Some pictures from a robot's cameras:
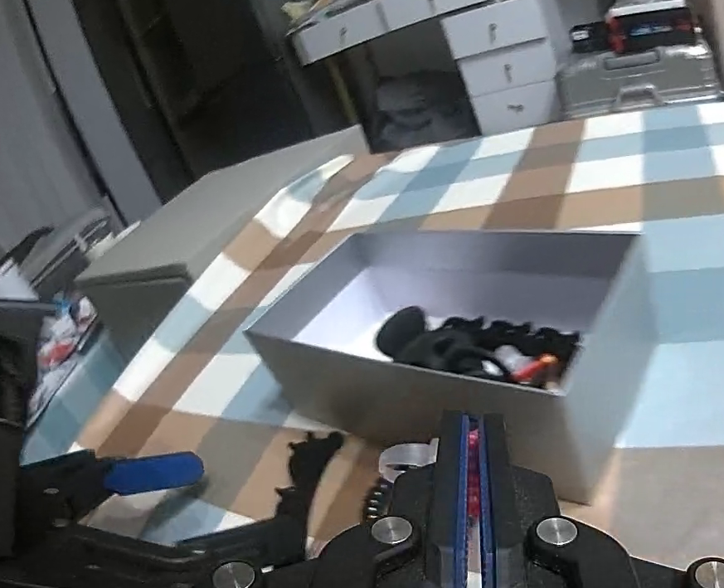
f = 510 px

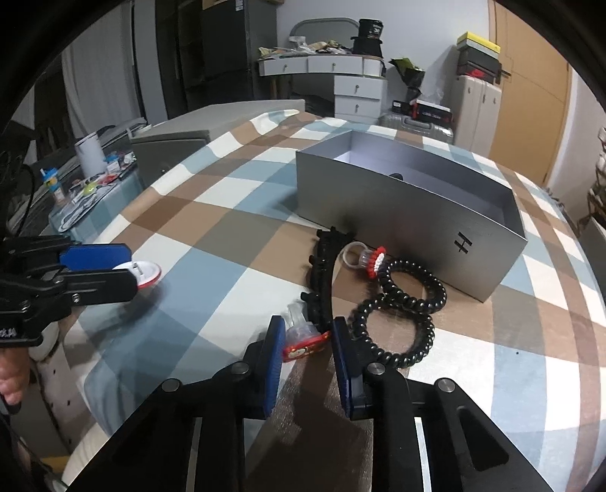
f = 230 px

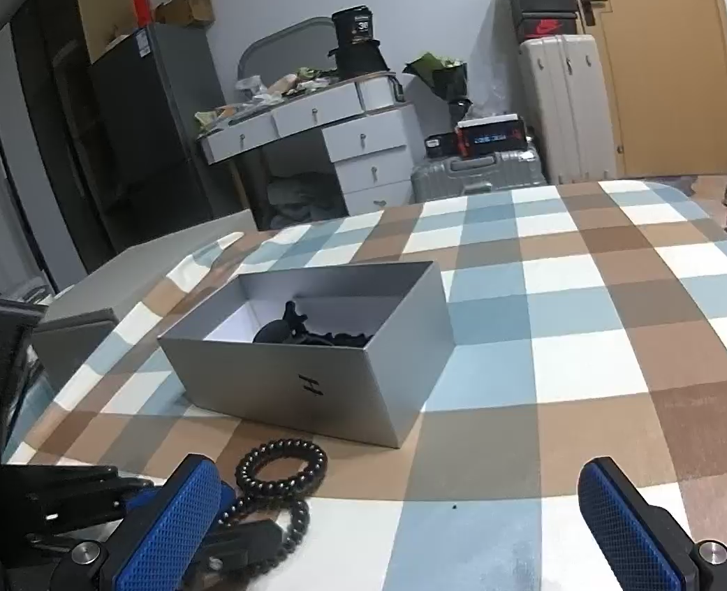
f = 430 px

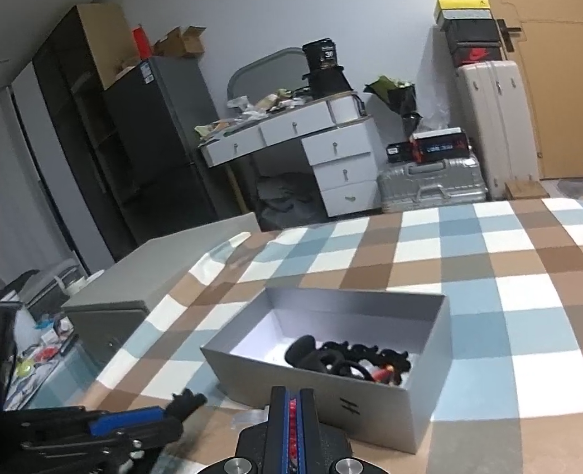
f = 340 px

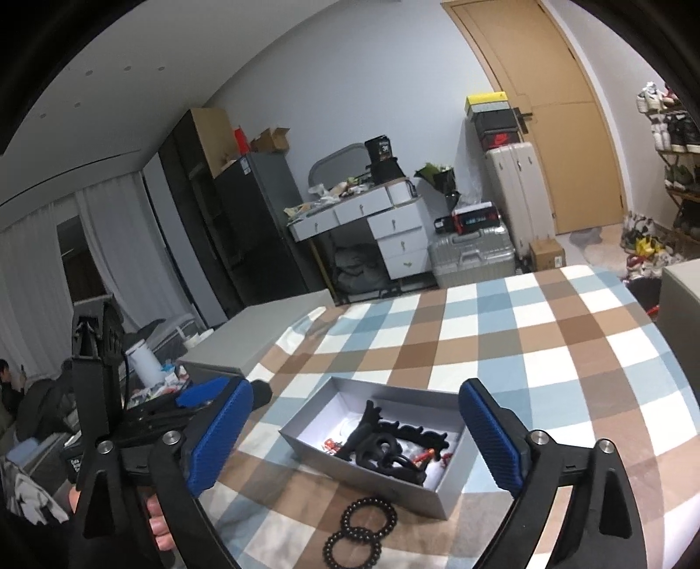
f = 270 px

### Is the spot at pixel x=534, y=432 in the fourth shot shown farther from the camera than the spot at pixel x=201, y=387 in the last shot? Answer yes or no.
no

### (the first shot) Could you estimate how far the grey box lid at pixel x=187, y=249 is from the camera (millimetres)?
551 millimeters

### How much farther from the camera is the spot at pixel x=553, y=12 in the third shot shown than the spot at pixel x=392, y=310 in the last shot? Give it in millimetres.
735 millimeters

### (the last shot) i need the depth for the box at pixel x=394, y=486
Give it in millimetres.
167 millimeters

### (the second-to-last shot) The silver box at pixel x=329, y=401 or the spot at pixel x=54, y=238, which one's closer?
the silver box at pixel x=329, y=401

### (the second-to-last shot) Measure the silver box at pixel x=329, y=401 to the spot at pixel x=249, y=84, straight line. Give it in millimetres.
2252 millimeters

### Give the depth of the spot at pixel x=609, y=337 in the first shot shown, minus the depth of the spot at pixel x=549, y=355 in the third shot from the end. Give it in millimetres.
-82 millimeters

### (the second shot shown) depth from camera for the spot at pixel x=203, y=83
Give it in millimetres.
1576 millimeters

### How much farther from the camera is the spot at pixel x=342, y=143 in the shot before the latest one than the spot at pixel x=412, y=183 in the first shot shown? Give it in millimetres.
1161 millimeters

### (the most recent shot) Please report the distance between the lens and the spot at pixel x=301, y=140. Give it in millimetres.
2034 millimeters

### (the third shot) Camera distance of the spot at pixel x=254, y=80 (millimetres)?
1801 millimeters

